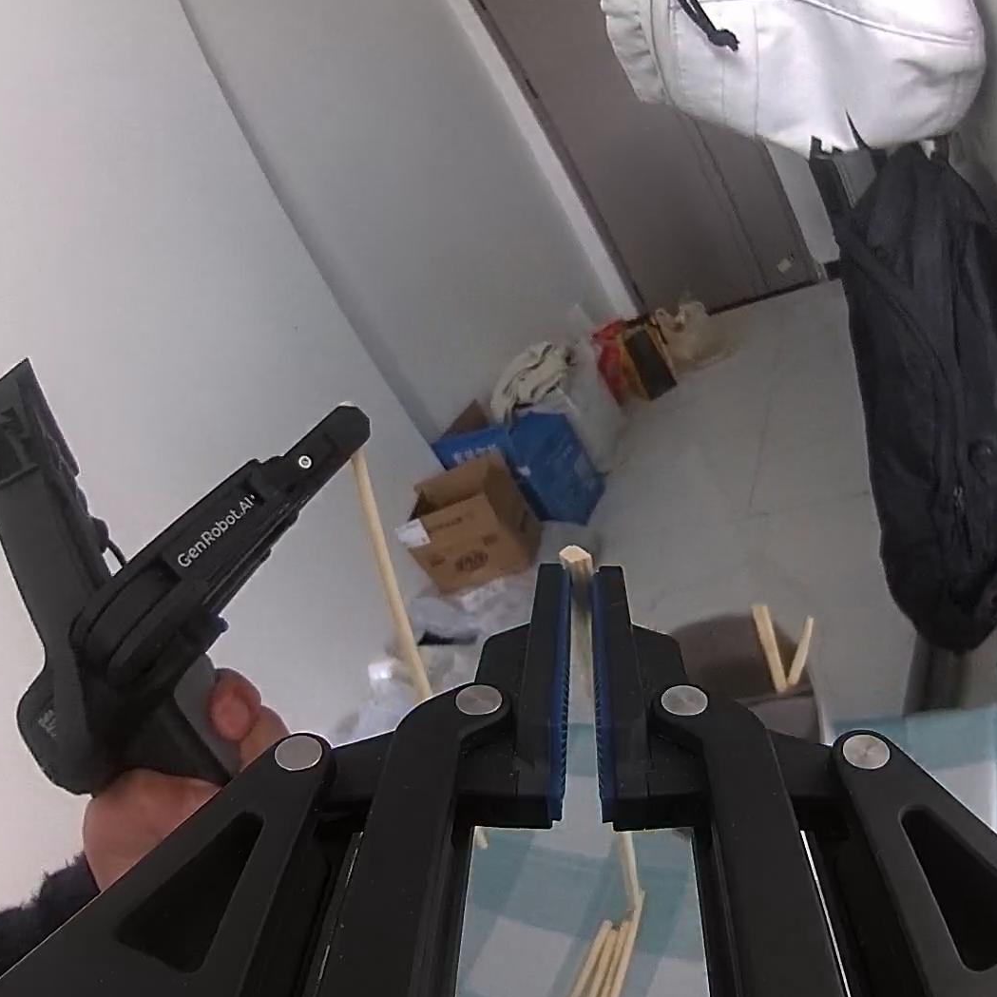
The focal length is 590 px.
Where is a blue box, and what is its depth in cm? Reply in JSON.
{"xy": [552, 467], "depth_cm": 152.4}
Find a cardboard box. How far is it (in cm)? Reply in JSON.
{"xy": [472, 531], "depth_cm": 127.9}
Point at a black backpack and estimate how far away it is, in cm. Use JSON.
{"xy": [953, 445], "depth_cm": 36.1}
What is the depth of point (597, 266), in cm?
261.4
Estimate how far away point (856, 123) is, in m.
0.29
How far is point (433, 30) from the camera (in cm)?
192.7
